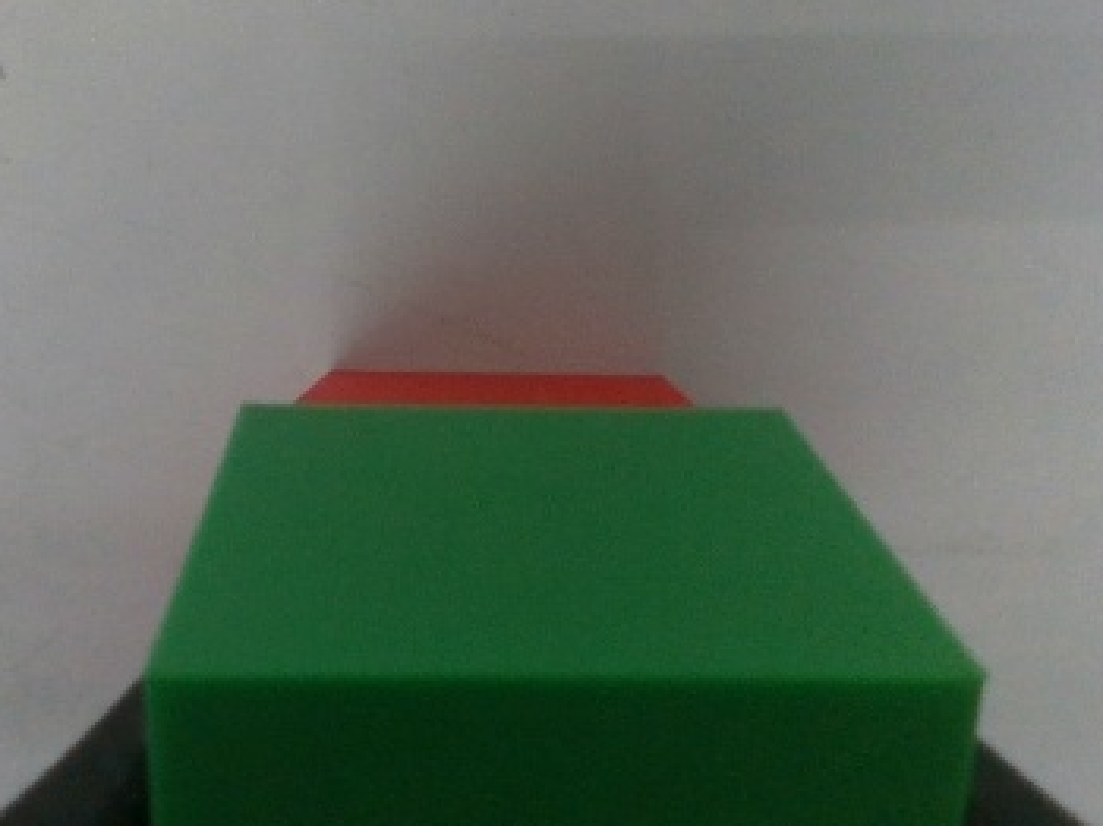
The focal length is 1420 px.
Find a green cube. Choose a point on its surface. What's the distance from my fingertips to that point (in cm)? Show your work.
Where the fingertips would meet: at (511, 798), depth ~ 11.9 cm
Green cube: at (562, 676), depth ~ 8.2 cm
Forward = object depth - fingertip depth = 8.2 - 11.9 = -3.7 cm
Right of the fingertips ~ 0.1 cm
Down from the fingertips ~ -1.7 cm
Distance = sqrt(forward**2 + right**2 + down**2) = sqrt((-3.7)**2 + 0.1**2 + (-1.7)**2) = 4.1 cm
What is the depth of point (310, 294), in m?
0.201
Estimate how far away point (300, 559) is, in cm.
9.7
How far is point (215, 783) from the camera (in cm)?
8.4
